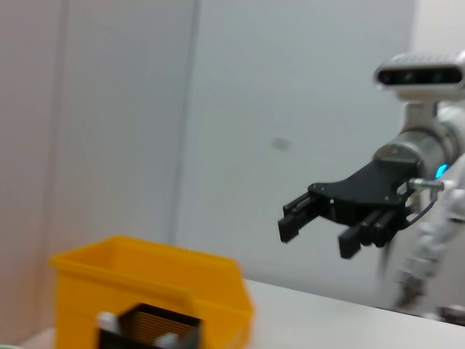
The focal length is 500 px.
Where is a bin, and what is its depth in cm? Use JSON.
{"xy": [154, 283], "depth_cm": 52.4}
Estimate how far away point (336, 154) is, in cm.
90.6
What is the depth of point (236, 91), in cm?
96.4
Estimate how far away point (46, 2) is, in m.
0.57
